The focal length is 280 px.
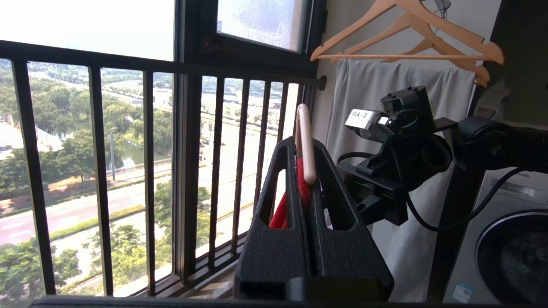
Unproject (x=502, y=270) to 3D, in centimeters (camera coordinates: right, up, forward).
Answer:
(101.6, -50.2, 123.3)

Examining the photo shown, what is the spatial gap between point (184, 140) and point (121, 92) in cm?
22.8

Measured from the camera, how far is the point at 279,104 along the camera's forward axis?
4.167ft

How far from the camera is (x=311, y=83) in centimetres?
135.0

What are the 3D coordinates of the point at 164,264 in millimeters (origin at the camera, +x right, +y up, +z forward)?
(-407, -394, 1030)

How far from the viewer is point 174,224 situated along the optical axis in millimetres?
1013

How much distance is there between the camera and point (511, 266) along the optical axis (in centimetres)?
124.3

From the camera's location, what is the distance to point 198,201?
1.038 meters

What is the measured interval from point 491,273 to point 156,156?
150.2 centimetres

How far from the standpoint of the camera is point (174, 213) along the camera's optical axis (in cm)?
100.6

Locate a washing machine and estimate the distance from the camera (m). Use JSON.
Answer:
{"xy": [509, 256], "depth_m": 1.245}

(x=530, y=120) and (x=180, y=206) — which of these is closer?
(x=180, y=206)

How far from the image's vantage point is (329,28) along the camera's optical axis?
1.368 meters

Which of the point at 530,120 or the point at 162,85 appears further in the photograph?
the point at 530,120

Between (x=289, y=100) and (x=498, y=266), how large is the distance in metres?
1.205

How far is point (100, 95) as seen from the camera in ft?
2.530

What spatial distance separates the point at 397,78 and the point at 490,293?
3.837 ft
